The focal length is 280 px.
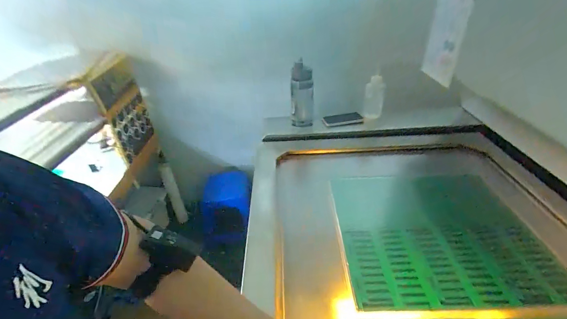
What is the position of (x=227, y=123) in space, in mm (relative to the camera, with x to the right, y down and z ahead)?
(-307, -195, 1507)

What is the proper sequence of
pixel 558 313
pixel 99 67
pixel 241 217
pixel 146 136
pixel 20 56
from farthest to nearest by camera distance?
pixel 241 217
pixel 146 136
pixel 99 67
pixel 20 56
pixel 558 313

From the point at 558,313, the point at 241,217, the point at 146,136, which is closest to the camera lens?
the point at 558,313

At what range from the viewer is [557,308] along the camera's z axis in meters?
0.530

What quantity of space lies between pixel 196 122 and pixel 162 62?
0.390 metres

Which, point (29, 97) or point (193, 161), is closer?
point (29, 97)

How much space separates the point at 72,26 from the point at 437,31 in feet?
4.869

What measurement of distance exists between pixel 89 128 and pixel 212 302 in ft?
3.930

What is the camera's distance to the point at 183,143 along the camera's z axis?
170.6cm

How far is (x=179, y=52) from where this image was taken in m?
1.128

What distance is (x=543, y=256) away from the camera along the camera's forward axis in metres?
0.618

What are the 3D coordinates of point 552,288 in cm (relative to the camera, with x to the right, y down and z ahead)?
(54.9, 26.3, 56.3)

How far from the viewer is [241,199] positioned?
69.31 inches

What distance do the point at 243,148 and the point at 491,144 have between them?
117.7 cm

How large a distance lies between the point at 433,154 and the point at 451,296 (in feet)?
1.688

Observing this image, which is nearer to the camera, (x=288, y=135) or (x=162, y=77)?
(x=288, y=135)

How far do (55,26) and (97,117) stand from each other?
1.405 ft

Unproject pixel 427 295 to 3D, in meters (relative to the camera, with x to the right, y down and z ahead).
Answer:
(0.295, 0.278, 0.565)

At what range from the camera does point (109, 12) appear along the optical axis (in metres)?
1.089

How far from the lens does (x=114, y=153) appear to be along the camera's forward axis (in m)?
1.473

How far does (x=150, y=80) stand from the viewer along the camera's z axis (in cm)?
134.5

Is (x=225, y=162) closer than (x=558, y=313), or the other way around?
(x=558, y=313)

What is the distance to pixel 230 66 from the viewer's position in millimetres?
1087
